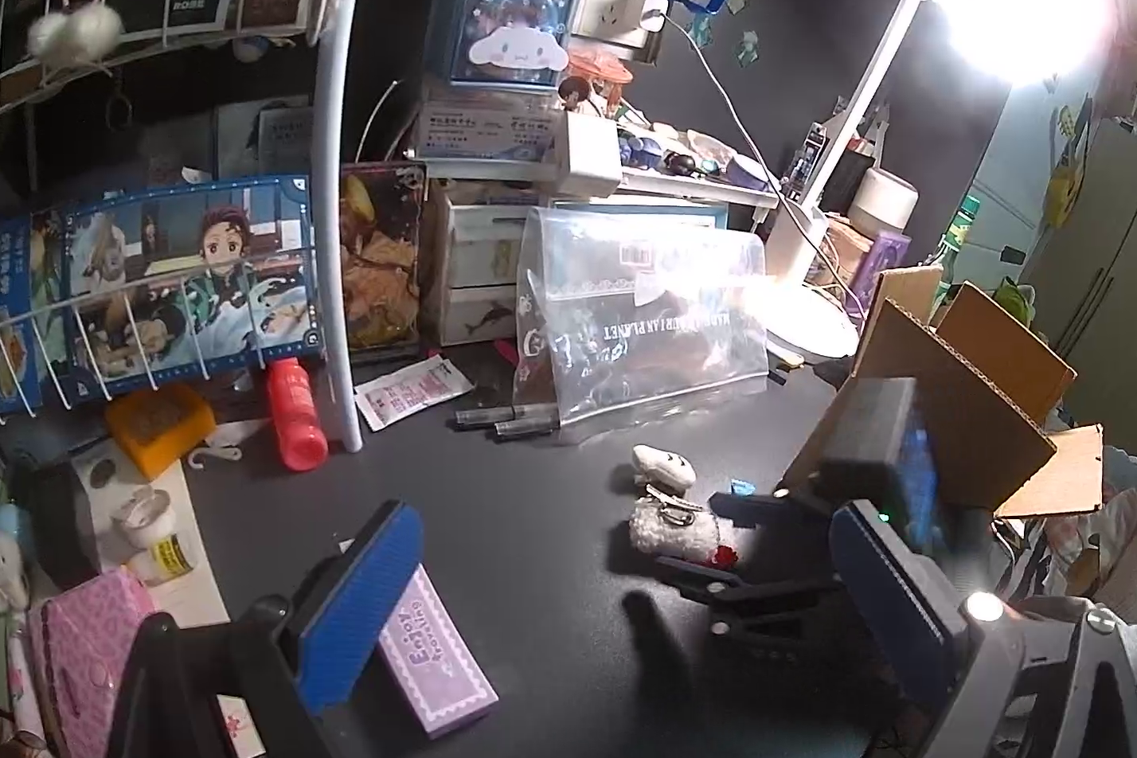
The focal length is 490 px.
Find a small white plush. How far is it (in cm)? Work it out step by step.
Pixel: (663, 466)
Endpoints: (631, 454), (695, 483)
Size in pixels = sqrt((695 - 631)^2 + (483 - 454)^2) = 70 px
True size ≈ 4.8 cm
Distance from the camera = focal length * true size / size in pixels = 490 * 4.8 / 70 = 33.6 cm
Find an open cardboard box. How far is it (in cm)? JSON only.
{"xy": [972, 396], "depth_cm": 21.1}
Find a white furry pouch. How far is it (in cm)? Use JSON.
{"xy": [670, 528], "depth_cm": 27.7}
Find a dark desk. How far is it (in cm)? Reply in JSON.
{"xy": [550, 699], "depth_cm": 20.0}
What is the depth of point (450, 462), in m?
0.302
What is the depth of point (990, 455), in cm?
20.9
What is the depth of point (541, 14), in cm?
27.6
